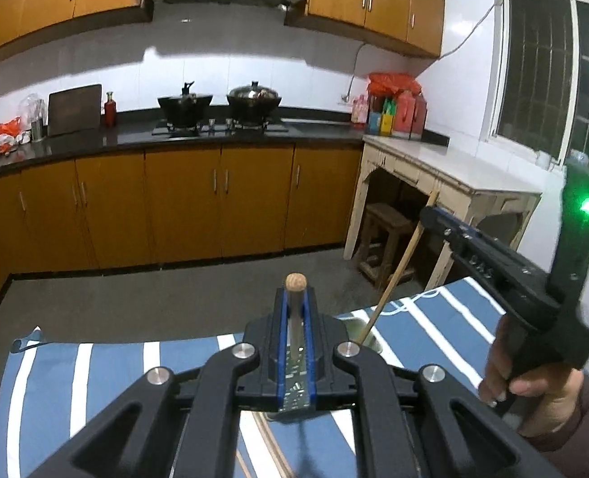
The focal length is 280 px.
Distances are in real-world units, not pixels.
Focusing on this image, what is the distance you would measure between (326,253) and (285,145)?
2.664 ft

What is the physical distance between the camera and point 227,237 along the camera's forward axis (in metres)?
1.558

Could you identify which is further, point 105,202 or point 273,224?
point 273,224

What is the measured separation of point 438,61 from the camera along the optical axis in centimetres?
161.6

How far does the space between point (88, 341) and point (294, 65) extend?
2.096m

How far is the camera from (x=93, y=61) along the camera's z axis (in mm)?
1145

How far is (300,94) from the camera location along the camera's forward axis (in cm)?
179.8

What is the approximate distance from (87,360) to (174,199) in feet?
3.577

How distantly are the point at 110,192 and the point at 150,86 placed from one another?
2.595ft

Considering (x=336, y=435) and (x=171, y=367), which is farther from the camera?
(x=171, y=367)

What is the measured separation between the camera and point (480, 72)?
1.304 meters

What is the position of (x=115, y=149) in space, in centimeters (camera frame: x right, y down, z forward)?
(-85.2, -41.7, 106.4)

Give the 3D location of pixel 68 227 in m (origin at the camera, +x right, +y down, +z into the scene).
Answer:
(-1.242, -0.047, 1.138)

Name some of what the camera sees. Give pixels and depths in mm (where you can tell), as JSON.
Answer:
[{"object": "wooden stool", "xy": [386, 228], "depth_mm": 1385}, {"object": "chopstick", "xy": [395, 282]}, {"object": "cream side table", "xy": [454, 170], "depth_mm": 1013}, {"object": "black counter", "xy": [206, 139], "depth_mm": 1214}, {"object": "blue striped cloth", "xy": [116, 368], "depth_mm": 350}]

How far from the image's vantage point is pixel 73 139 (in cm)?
114.0

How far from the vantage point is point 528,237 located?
1.227 meters

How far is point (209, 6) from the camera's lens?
1.245m

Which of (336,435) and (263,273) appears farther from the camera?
(263,273)
